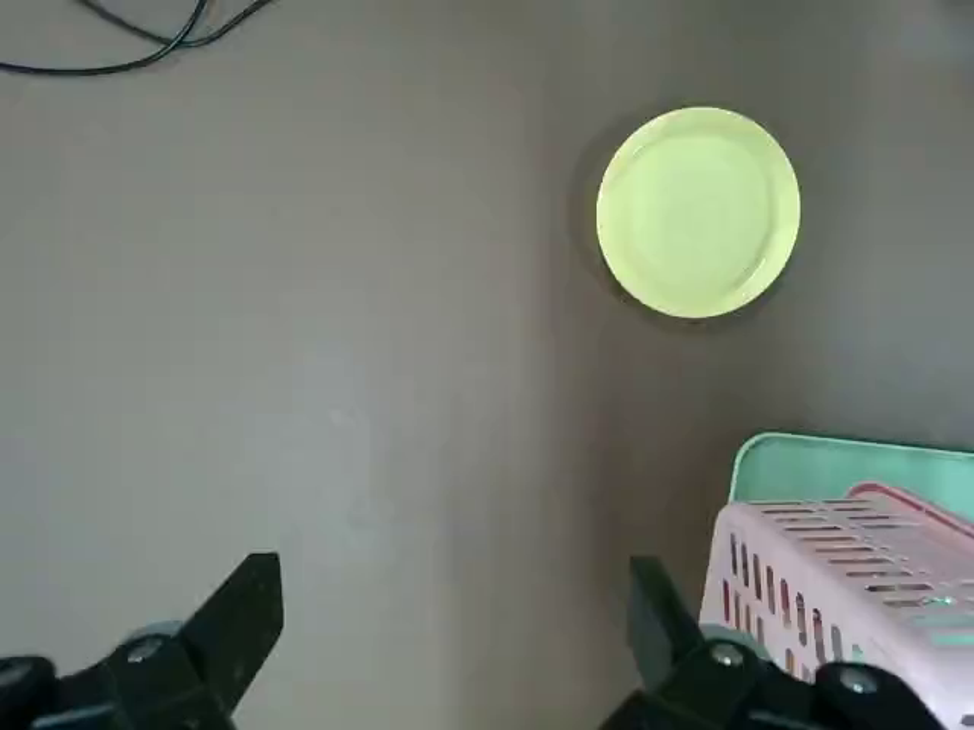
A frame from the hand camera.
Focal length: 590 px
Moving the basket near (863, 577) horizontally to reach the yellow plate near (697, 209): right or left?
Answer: left
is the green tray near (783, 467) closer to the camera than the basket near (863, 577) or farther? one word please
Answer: farther
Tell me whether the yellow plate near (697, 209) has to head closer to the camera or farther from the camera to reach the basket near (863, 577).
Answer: closer
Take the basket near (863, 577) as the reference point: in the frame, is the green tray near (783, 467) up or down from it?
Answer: up
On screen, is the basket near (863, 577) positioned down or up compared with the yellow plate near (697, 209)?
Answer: down
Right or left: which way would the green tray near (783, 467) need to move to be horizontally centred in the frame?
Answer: left
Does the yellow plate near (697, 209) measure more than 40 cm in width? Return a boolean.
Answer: false
